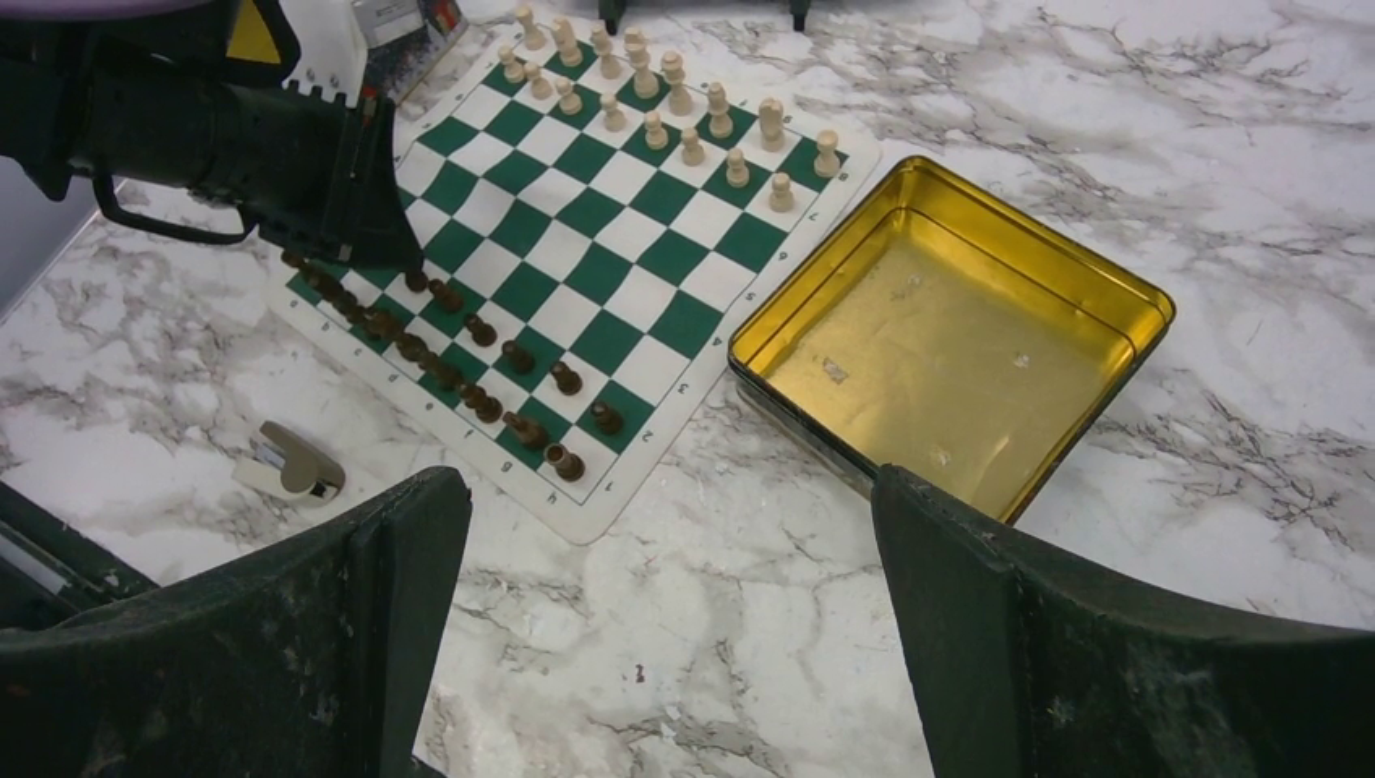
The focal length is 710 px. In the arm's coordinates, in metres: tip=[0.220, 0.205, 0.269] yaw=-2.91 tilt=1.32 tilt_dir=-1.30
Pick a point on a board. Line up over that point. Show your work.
Board: pixel (599, 243)
Spot straight below the gripper: (759, 631)
Error right in the image ≈ -0.098 m
Error up in the image ≈ 0.255 m
Image right, in the arm's axes = (cos(yaw), sin(yaw)) = (cos(-2.91), sin(-2.91)) = (-0.973, -0.230)
Image up, in the arm's axes = (-sin(yaw), cos(yaw)) = (0.230, -0.973)
Move = error right * image right + error up * image up = -0.098 * (-0.973, -0.230) + 0.255 * (0.230, -0.973) = (0.154, -0.226) m
Goal = tip + move = (0.220, 0.205) + (0.154, -0.226) = (0.374, -0.021) m
Distance to move = sqrt(0.154^2 + (-0.226)^2) = 0.273 m
Lined up before the move (within 0.02 m)? 0.273 >= 0.02, so no
